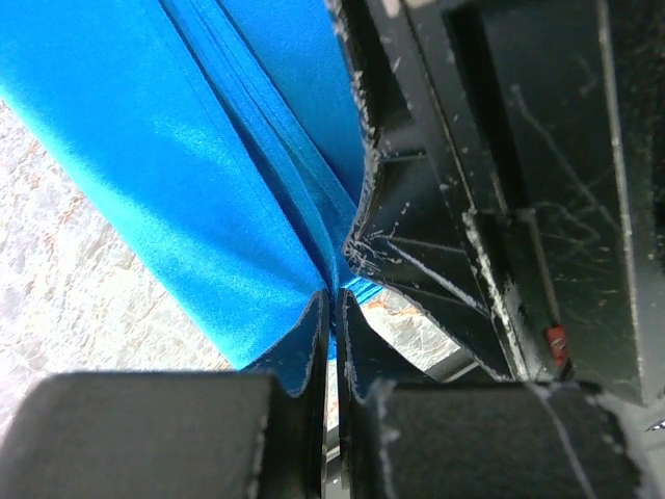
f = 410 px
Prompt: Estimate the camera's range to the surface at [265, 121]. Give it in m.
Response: 0.154 metres

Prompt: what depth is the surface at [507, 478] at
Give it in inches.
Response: 1.1 inches

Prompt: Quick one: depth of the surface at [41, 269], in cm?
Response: 18.4 centimetres

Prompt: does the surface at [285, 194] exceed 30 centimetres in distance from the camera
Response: no

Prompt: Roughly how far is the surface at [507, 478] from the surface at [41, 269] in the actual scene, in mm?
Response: 214 millimetres

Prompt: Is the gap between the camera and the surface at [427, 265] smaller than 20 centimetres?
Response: yes

